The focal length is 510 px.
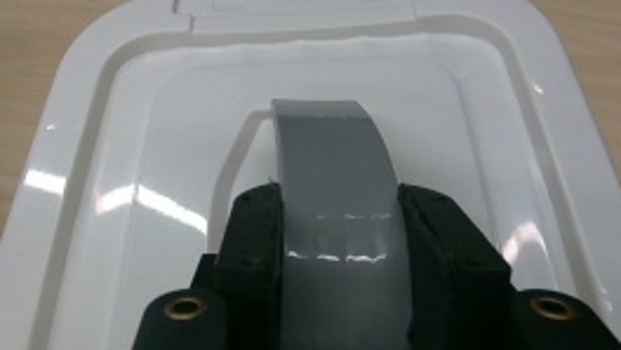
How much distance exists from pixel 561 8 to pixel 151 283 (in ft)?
0.77

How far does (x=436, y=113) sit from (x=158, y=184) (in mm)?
120

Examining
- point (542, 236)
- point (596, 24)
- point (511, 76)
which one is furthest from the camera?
point (596, 24)

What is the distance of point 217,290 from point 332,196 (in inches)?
1.45

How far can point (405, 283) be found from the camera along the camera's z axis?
3.56 inches

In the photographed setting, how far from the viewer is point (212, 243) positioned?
0.20 meters

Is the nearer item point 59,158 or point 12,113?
point 59,158

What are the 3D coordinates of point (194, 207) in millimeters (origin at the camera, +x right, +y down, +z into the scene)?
(-47, 13, 205)

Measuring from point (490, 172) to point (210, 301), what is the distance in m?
0.16

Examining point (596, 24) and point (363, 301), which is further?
point (596, 24)

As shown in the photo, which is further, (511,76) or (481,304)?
(511,76)

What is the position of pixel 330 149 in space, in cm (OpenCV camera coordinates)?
(0.5, -0.6, 12.8)

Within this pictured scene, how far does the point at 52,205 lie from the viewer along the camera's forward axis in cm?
19.8

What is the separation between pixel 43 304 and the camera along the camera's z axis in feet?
0.59

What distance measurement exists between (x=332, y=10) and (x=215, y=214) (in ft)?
0.36

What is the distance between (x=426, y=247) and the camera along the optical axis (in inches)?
3.32

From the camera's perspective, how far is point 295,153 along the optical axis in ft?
0.41

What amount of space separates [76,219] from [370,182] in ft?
0.47

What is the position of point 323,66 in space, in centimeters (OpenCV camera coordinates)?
(0.6, -4.9, 23.4)

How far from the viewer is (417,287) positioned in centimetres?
8.7

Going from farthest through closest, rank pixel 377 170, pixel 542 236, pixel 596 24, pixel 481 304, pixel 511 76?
pixel 596 24 > pixel 511 76 > pixel 542 236 > pixel 377 170 > pixel 481 304

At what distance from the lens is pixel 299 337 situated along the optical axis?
0.09 meters

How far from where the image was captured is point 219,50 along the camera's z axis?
0.24 m
